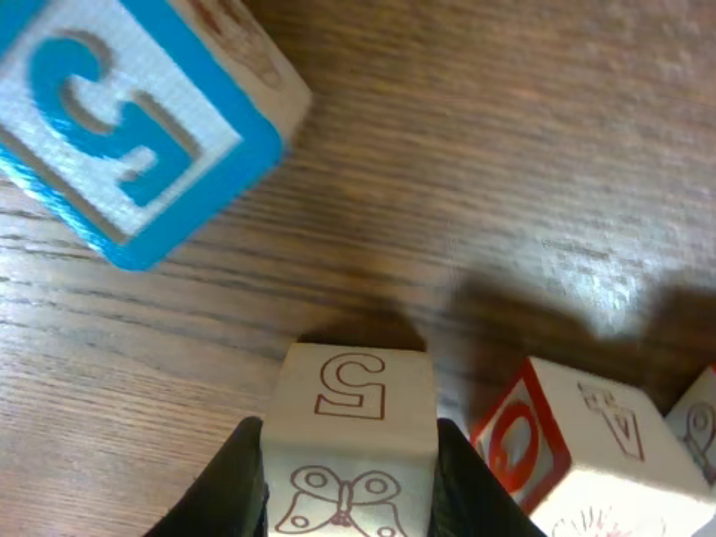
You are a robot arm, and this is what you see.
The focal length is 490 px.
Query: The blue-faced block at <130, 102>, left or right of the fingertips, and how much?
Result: Left: 24 millimetres.
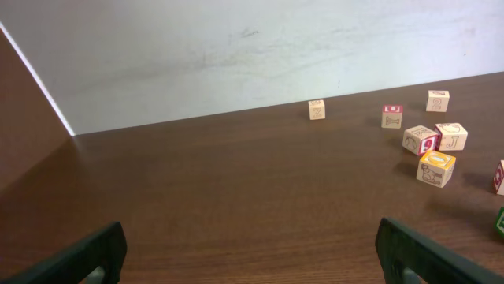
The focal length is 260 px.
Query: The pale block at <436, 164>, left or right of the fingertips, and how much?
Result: Right: 223 millimetres.
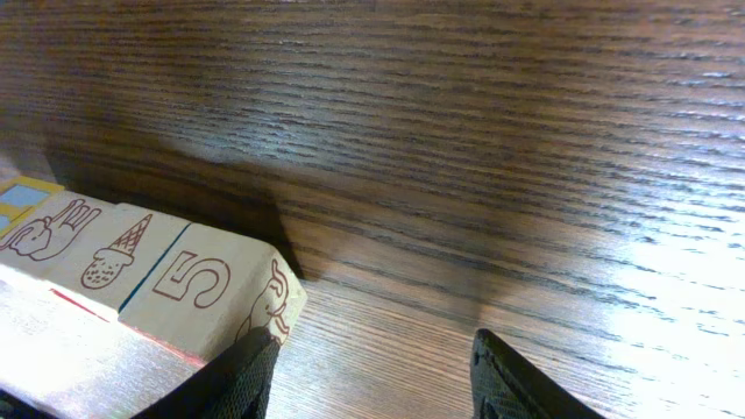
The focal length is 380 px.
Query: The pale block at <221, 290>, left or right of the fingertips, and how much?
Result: Left: 37 millimetres.
